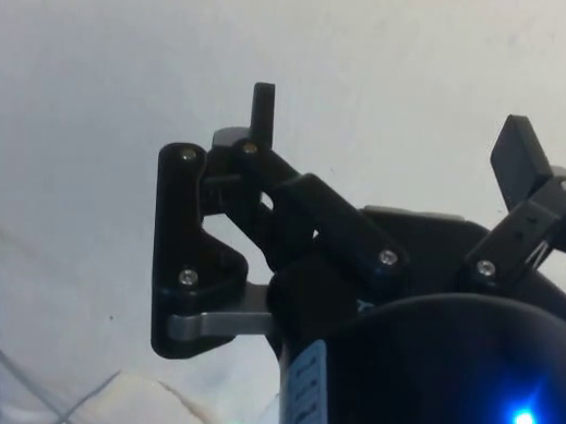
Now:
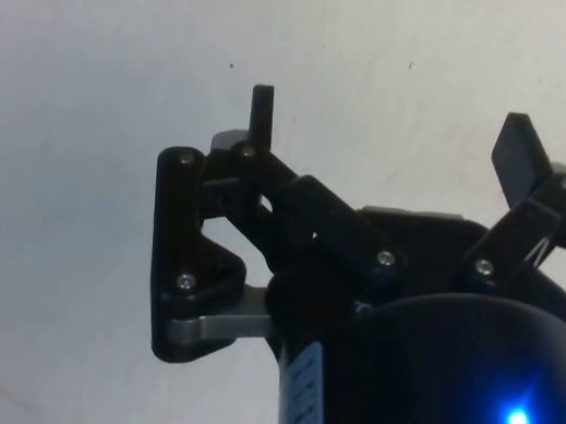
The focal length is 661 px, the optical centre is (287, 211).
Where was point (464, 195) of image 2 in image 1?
[450, 43]
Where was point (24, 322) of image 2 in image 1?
[39, 185]
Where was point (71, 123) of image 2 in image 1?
out of view
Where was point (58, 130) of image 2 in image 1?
out of view
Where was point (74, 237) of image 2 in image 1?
[79, 98]
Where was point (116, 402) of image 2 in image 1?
[130, 263]
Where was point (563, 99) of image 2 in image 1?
out of view
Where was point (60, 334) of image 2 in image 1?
[74, 196]
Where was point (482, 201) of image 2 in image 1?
[468, 48]
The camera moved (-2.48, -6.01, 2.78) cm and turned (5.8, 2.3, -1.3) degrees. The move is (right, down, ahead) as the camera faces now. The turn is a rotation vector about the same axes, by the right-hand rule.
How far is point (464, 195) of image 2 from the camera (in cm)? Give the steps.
Match in image 1: (450, 43)
Lens distortion: small
Corrected for the turn = (450, 43) rotated by (-5.8, -2.3, 1.3) degrees = (422, 117)
Shift in y = 117 - 195 = -78 px
Pixels from centre = 117 - 211 = -94 px
Depth = (focal length * move down - pixels from centre * move ahead) / shift = (661 * (-6.01) - (-94) * 2.78) / (-78) = (-3972.61 - (-261.32)) / (-78) = -3711.29 / (-78) = 47.6 cm
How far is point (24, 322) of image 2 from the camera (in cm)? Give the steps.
Match in image 1: (39, 185)
Lens distortion: small
Corrected for the turn = (39, 185) rotated by (-5.8, -2.3, 1.3) degrees = (8, 246)
Shift in y = 246 - 322 = -76 px
Pixels from centre = 246 - 211 = 35 px
Depth = (focal length * move down - pixels from centre * move ahead) / shift = (661 * (-6.01) - 35 * 2.78) / (-76) = (-3972.61 - 97.3) / (-76) = -4069.91 / (-76) = 53.6 cm
